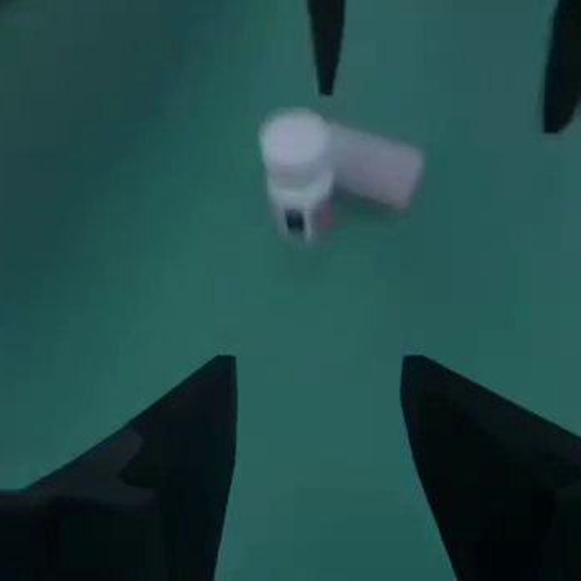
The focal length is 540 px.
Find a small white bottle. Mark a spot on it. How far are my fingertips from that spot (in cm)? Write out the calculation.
Where the fingertips would meet: pixel (321, 381), depth ≈ 11.0 cm
Small white bottle: pixel (294, 132), depth ≈ 26.2 cm
Forward = object depth − fingertip depth = 26.2 − 11.0 = 15.2 cm
Right of the fingertips ≈ 0.1 cm
Down from the fingertips ≈ -9.5 cm
Total distance = √(forward² + right² + down²) = √(15.2² + 0.1² + (-9.5)²) = 17.9 cm
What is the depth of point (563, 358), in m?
0.268
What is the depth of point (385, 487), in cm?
24.8
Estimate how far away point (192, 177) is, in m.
0.344
